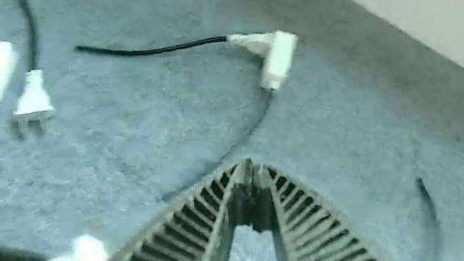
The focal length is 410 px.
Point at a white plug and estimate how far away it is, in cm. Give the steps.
Pixel: (274, 46)
Endpoints: (262, 34), (266, 89)
Size in the image = √((266 − 262)² + (89 − 34)²) = 55 px
Physical size ≈ 4.7 cm
Distance = focal length × physical size / size in the image = 410 × 4.7 / 55 = 35.0 cm
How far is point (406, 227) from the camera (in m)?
0.33
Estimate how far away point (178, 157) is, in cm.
30.4
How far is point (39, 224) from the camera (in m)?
0.26
